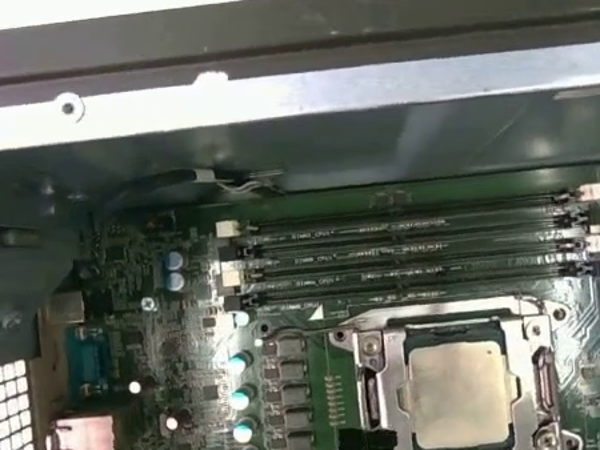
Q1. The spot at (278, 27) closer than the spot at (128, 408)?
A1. yes

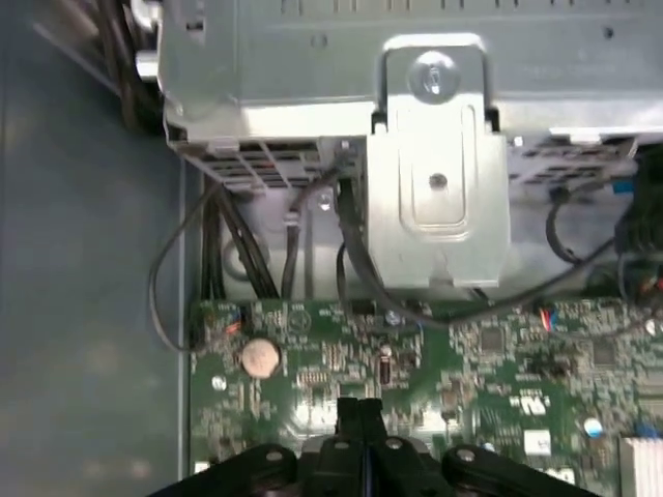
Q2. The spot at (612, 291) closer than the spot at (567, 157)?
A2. no

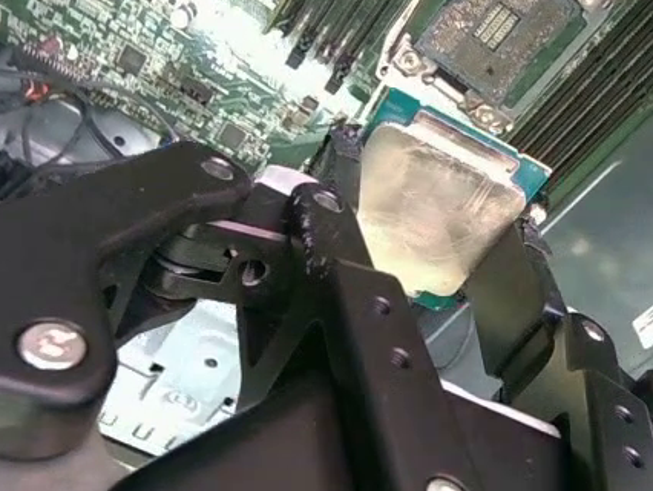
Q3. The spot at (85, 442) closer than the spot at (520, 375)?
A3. yes

